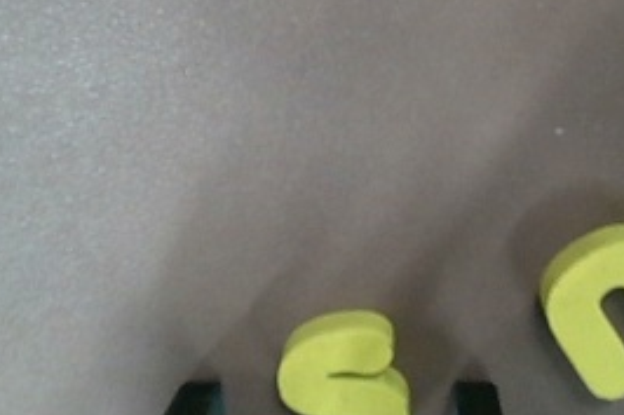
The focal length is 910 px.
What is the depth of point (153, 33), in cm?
14.5
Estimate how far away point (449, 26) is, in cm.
14.4
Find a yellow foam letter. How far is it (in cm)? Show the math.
Location: (338, 381)
Endpoints: (289, 405), (403, 376)
Size in the image = sqrt((403 - 289)**2 + (405 - 376)**2) = 118 px
True size ~ 1.9 cm
Distance from the camera = focal length * true size / size in the image = 910 * 1.9 / 118 = 14.7 cm
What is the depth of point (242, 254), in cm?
15.1
